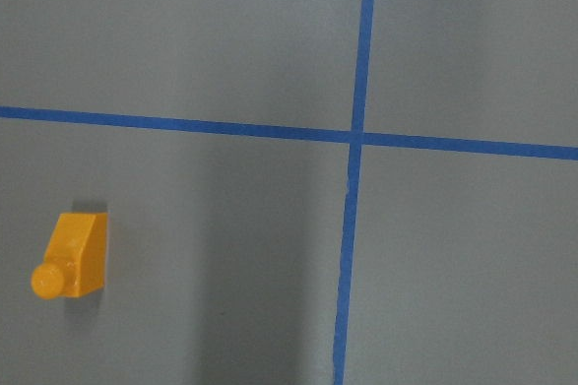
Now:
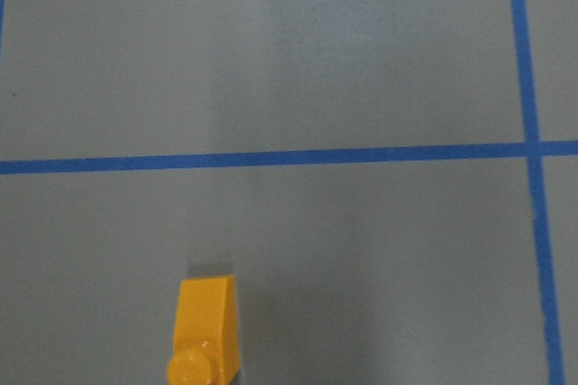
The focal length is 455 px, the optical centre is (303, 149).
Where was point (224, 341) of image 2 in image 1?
[85, 261]
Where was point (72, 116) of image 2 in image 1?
out of view
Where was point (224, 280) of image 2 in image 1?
[94, 216]
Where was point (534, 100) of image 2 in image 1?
[363, 98]
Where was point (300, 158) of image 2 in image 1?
[171, 125]
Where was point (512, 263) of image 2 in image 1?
[325, 227]
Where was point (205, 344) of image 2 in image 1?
[70, 263]
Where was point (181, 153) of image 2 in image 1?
[77, 110]
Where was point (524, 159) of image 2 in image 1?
[347, 145]
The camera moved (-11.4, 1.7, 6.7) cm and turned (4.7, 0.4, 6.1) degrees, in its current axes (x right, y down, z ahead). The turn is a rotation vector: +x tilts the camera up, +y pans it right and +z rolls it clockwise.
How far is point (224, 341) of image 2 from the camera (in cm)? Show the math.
In image 1: (85, 261)
Lens distortion: small
Corrected for the turn = (85, 261) rotated by (-4.7, -0.4, -6.1) degrees = (91, 326)
Shift in x = 91 − 224 = -133 px
Pixels from centre = 91 − 303 = -212 px
Depth = (focal length × move right − pixels from centre × move ahead) ÷ shift = (455 × (-11.4) − (-212) × 6.7) ÷ (-133) = (-5187 − (-1420.4)) ÷ (-133) = -3766.6 ÷ (-133) = 28.3 cm
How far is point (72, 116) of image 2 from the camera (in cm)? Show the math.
In image 1: out of view, so can't triangulate
Depth by eye ≈ 34.3 cm
